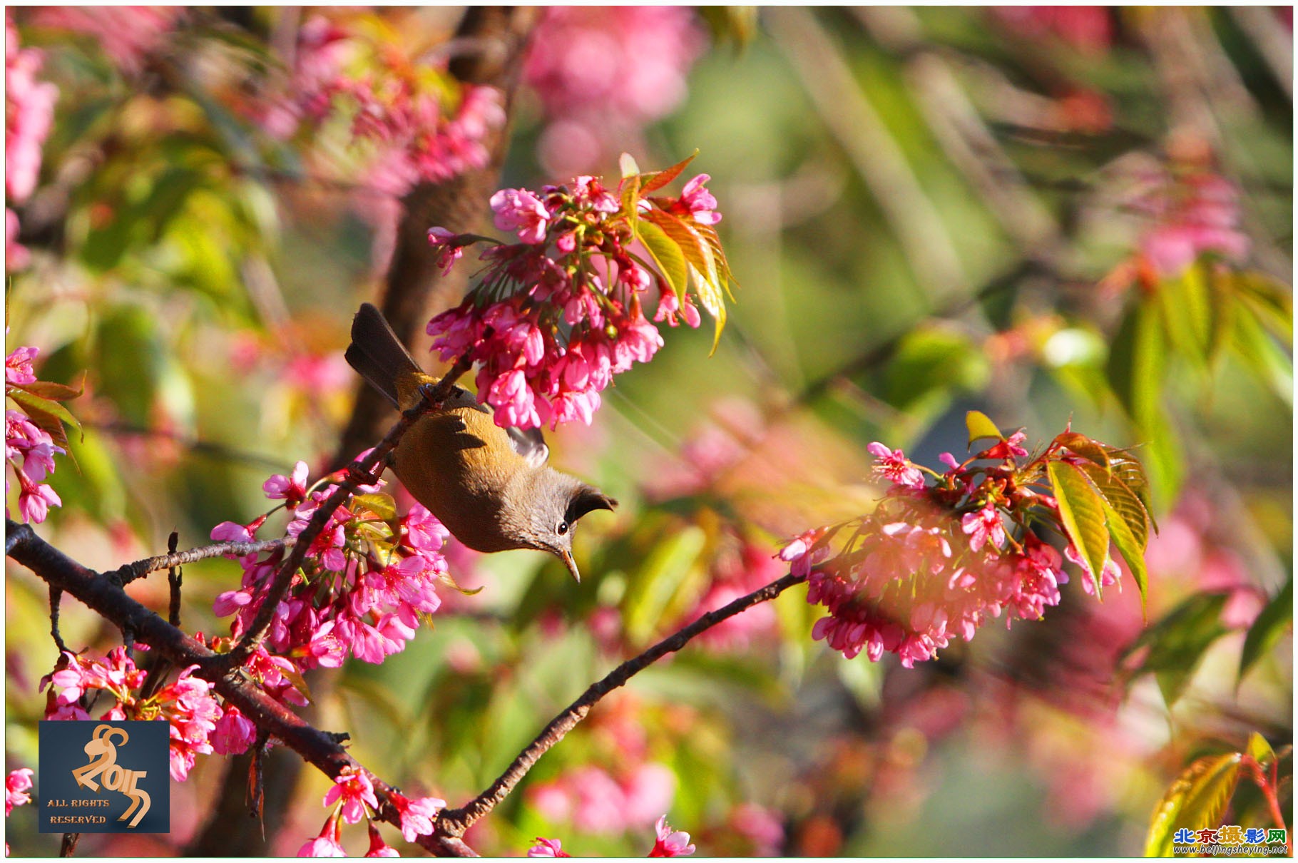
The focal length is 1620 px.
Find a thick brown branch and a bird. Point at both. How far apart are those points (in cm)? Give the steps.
Thick brown branch: at (584, 705), depth ≈ 63.8 cm
Bird: at (471, 458), depth ≈ 74.8 cm
Gap across the image ≈ 11.1 cm
Depth gap = 74.8 − 63.8 = 11.0 cm
Straight-line distance = √(gap across the image² + depth gap²) = √(11.1² + 11.0²) = 15.6 cm
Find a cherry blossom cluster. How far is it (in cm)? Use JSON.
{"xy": [943, 553], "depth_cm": 61.3}
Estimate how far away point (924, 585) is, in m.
0.628
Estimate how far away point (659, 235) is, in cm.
59.9
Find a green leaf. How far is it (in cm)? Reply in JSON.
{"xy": [1081, 517], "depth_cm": 61.4}
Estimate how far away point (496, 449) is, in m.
0.763
